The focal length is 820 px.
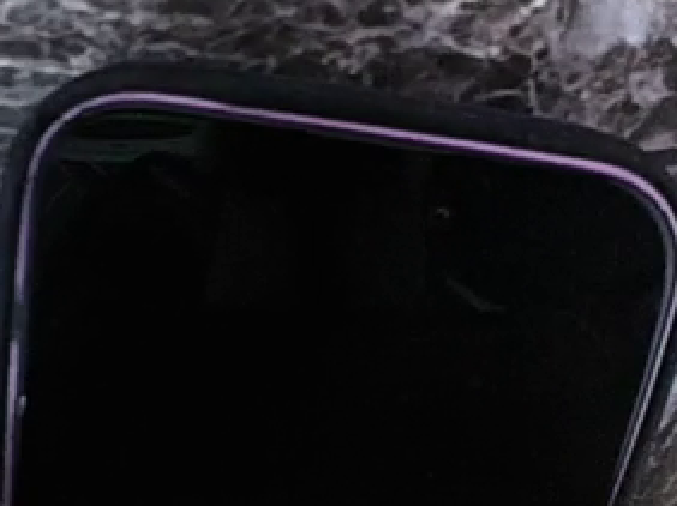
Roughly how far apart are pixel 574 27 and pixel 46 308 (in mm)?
67

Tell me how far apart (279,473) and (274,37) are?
1.96 inches

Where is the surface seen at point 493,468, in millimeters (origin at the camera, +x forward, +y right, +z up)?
(93, 18, -25)

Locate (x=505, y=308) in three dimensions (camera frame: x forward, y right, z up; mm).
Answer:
(88, 18, -6)

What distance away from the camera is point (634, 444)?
9.2cm

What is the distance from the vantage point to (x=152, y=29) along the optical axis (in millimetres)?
89

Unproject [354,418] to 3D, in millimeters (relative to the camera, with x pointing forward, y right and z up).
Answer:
(91, 2, -19)

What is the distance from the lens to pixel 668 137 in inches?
3.67

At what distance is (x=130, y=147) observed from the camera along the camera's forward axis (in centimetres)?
8.1

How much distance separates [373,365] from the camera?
0.293ft

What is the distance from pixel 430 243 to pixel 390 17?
0.084 ft

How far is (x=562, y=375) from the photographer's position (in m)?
0.09

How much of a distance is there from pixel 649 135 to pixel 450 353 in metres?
0.04

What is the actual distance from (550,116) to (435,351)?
0.03 meters

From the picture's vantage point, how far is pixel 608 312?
0.288 feet

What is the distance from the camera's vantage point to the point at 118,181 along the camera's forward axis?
8.2 cm

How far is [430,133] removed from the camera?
0.08 metres
